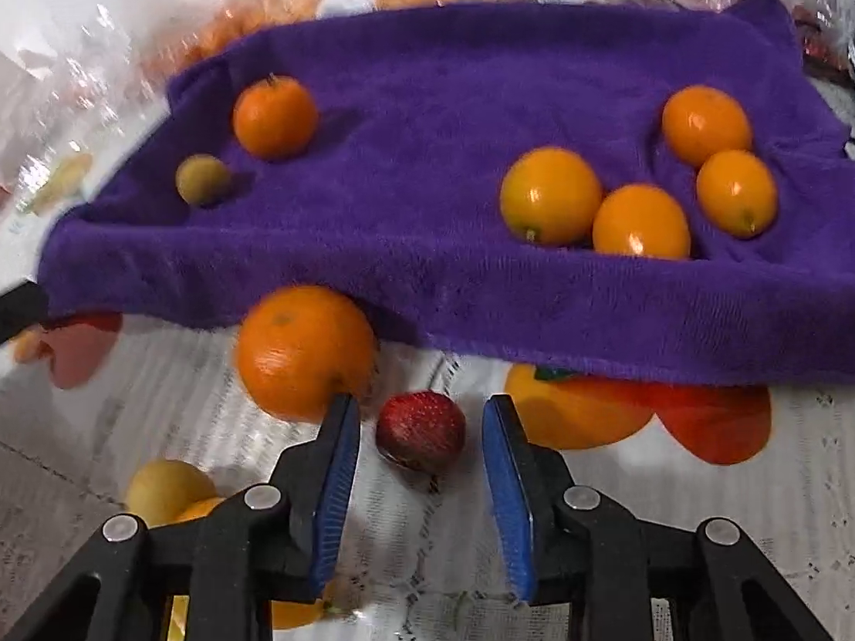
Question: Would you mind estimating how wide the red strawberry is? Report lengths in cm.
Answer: 2.3 cm

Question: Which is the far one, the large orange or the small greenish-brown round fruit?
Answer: The small greenish-brown round fruit

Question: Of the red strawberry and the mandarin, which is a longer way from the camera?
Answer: The mandarin

